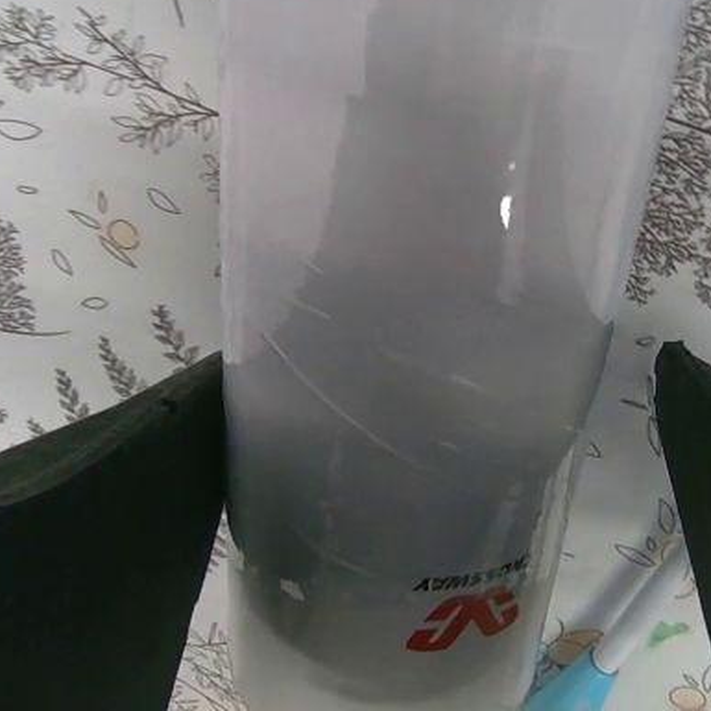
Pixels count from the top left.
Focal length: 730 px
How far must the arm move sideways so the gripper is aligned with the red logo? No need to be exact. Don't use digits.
right: seven millimetres
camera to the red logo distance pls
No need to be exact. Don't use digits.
one hundred twenty-four millimetres
